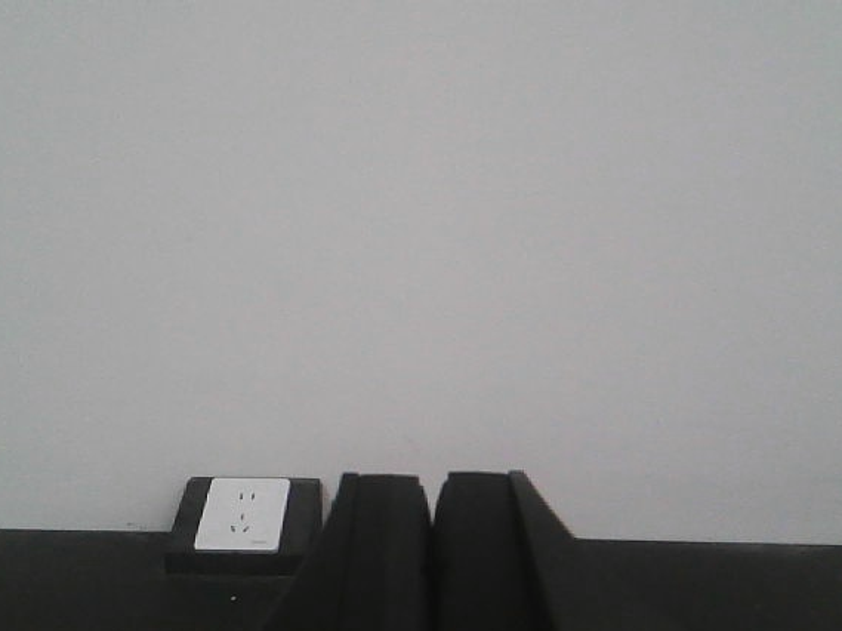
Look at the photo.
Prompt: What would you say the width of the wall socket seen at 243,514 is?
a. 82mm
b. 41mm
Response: a.

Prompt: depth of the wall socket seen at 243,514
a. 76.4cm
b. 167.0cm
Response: a.

